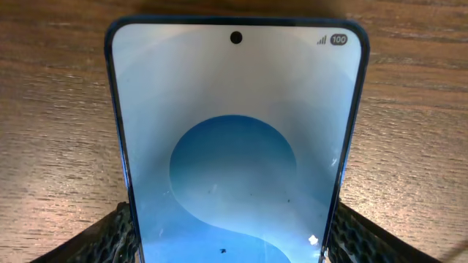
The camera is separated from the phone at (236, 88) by 66 mm.
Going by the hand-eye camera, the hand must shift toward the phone up.
